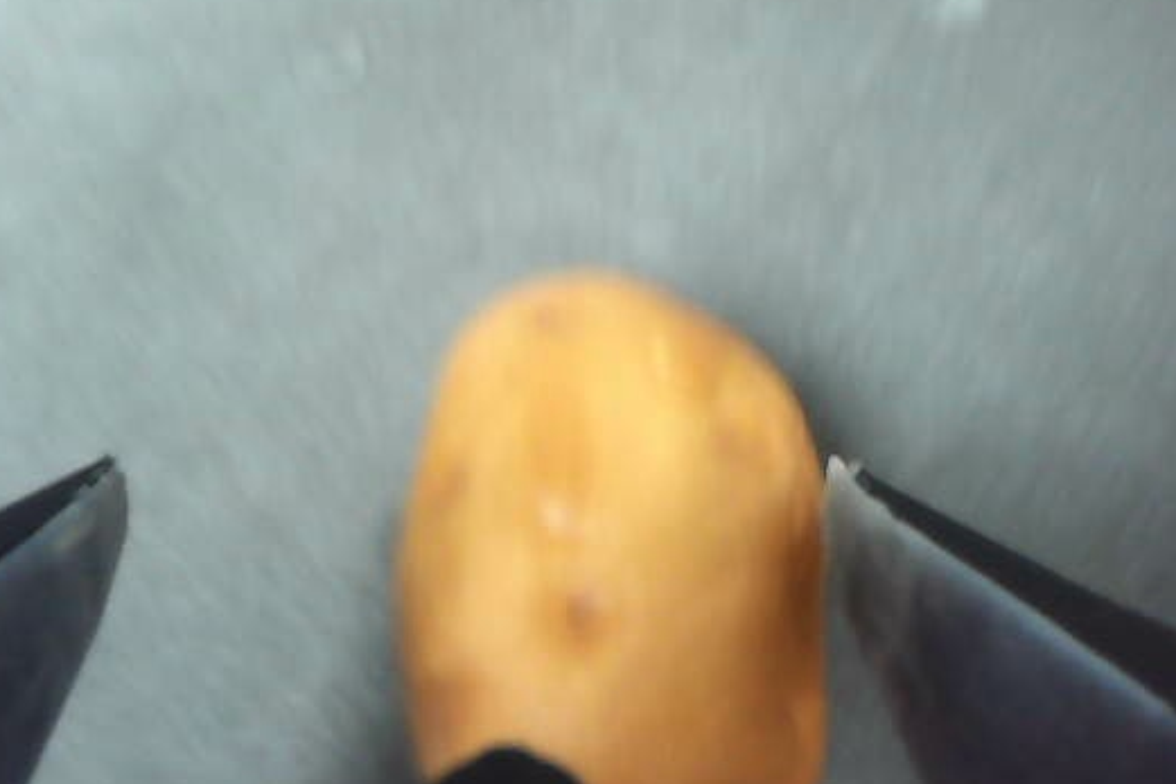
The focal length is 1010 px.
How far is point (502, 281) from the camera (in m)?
0.218
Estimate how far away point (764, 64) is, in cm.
24.3
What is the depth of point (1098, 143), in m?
0.219
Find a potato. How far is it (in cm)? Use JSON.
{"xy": [608, 568], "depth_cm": 12.7}
